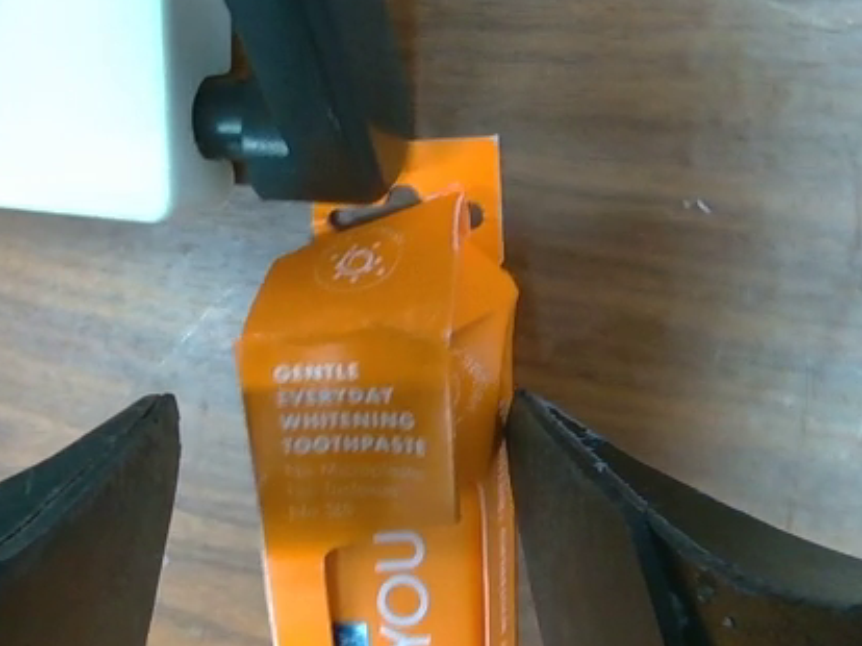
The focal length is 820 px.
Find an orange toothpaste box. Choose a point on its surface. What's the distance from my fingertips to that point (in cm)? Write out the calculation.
Where the fingertips would meet: at (339, 411), depth ≈ 14.9 cm
Orange toothpaste box: at (375, 346), depth ≈ 12.2 cm
Forward = object depth − fingertip depth = 12.2 − 14.9 = -2.7 cm
Right of the fingertips ≈ 0.6 cm
Down from the fingertips ≈ -1.3 cm
Total distance = √(forward² + right² + down²) = √((-2.7)² + 0.6² + (-1.3)²) = 3.1 cm
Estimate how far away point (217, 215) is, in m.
0.17
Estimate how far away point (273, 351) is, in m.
0.13
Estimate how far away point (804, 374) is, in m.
0.14
